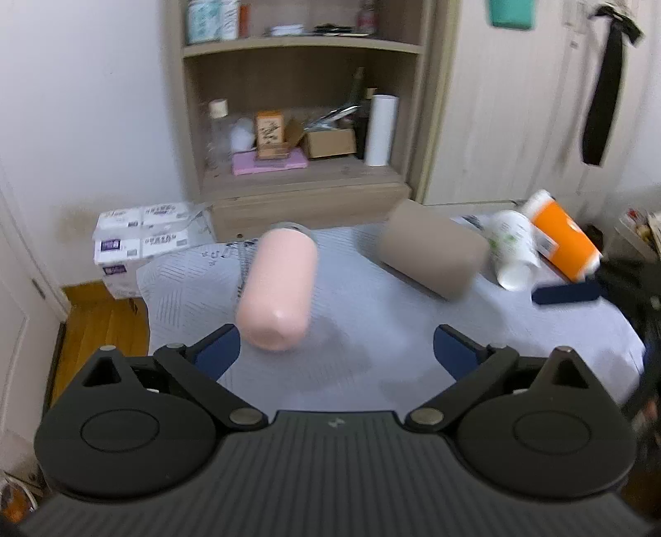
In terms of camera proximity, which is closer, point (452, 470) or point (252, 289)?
point (452, 470)

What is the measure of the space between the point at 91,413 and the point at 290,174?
660mm

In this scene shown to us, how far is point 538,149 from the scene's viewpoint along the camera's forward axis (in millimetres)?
660

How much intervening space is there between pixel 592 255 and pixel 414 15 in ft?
1.815

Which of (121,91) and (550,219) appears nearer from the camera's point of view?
(550,219)

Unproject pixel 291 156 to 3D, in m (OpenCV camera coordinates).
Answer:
(-0.099, -0.243, 0.706)

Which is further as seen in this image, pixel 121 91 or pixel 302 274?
pixel 121 91

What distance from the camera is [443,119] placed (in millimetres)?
554

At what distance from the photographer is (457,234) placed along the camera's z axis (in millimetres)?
279

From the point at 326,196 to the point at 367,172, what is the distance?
13.2cm

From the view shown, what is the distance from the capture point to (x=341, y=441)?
0.166 feet

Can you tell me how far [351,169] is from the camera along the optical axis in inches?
27.75

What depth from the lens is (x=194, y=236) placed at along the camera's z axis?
0.719m

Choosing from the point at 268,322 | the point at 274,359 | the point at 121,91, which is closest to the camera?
the point at 268,322

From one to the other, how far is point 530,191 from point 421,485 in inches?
36.72

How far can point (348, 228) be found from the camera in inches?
15.13

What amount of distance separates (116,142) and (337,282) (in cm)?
88.4

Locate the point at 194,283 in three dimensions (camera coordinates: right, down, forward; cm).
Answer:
(-14.5, 2.6, 29.9)

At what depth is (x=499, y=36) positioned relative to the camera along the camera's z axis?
44.2cm

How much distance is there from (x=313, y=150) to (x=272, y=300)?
1.792ft

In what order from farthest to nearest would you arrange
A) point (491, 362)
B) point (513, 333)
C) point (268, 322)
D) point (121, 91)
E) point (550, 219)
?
1. point (121, 91)
2. point (550, 219)
3. point (513, 333)
4. point (268, 322)
5. point (491, 362)

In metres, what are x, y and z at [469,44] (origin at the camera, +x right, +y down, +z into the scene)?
(0.264, -0.415, 0.450)

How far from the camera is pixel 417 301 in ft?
0.998
